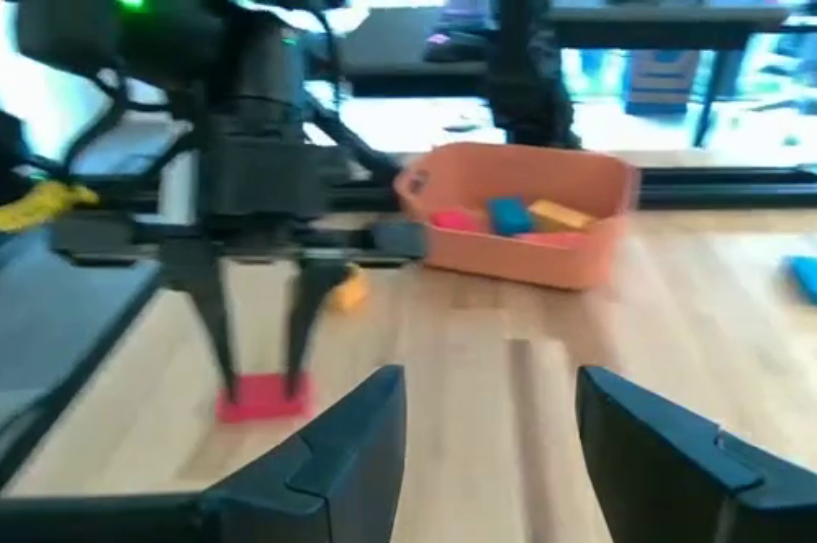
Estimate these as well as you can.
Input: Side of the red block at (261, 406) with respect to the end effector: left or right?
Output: My answer: left.
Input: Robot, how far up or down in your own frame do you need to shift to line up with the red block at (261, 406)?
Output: Around 14.3 centimetres down, I think.
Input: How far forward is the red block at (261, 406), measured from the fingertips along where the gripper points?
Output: That'd be 21.8 centimetres.
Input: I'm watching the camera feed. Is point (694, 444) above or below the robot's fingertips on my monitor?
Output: Point (694, 444) appears below the robot's fingertips in the shot.
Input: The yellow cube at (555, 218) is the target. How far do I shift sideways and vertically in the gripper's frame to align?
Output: The gripper should go 9.4 centimetres right and 5.5 centimetres down.
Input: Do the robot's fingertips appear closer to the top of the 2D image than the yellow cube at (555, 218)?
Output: No.
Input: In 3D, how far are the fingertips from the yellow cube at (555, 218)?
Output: About 43.2 centimetres from the yellow cube at (555, 218).
